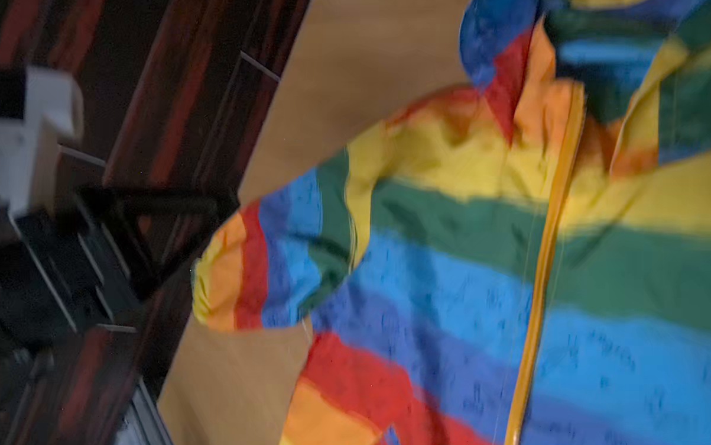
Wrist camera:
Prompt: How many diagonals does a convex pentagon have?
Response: A convex pentagon has five diagonals.

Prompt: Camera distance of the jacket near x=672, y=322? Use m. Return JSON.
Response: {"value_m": 0.202}

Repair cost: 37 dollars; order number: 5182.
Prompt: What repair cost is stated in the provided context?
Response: 37 dollars

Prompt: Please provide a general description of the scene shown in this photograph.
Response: A rainbow-striped garment with a zipper is laid out on a light brown surface. A dark gripper reaches in from the left, close to the end of one sleeve. Dark flooring with reddish streaks is visible beyond the edge of the surface.

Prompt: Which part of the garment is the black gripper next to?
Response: The end of a sleeve

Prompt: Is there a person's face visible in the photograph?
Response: No, there is not.

